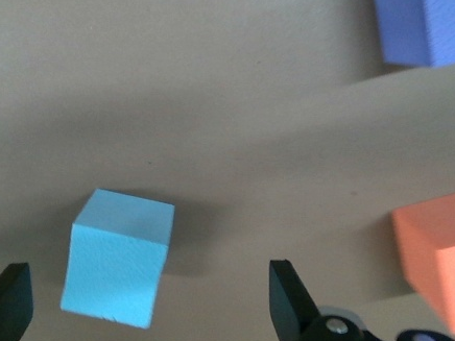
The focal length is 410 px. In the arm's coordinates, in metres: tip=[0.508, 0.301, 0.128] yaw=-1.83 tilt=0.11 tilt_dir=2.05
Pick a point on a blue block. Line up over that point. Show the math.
Blue block: pixel (120, 235)
Spot straight below the gripper: (175, 172)
Offset right in the picture ≈ -0.027 m
Offset up in the picture ≈ -0.016 m
Picture right, in the arm's axes = (cos(yaw), sin(yaw)) = (cos(-1.83), sin(-1.83)) = (-0.256, -0.967)
Picture up, in the arm's axes = (-sin(yaw), cos(yaw)) = (0.967, -0.256)
Move = offset right × picture right + offset up × picture up = -0.027 × (-0.256, -0.967) + (-0.016) × (0.967, -0.256) = (-0.009, 0.030) m
Target = tip + move = (0.508, 0.301) + (-0.009, 0.030) = (0.499, 0.331) m
Distance to move = √((-0.009)² + 0.030²) = 0.031 m
Already lined up (within 0.02 m)? 0.031 ≥ 0.02, so no
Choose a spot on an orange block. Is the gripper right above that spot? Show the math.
Orange block: pixel (452, 238)
Spot straight below the gripper: (175, 172)
Offset right in the picture ≈ 0.172 m
Offset up in the picture ≈ -0.027 m
Picture right, in the arm's axes = (cos(yaw), sin(yaw)) = (cos(-1.83), sin(-1.83)) = (-0.256, -0.967)
Picture up, in the arm's axes = (-sin(yaw), cos(yaw)) = (0.967, -0.256)
Move = offset right × picture right + offset up × picture up = 0.172 × (-0.256, -0.967) + (-0.027) × (0.967, -0.256) = (-0.070, -0.159) m
Target = tip + move = (0.508, 0.301) + (-0.070, -0.159) = (0.438, 0.142) m
Distance to move = √((-0.070)² + (-0.159)²) = 0.174 m
Lined up (within 0.02 m)? 0.174 ≥ 0.02, so no
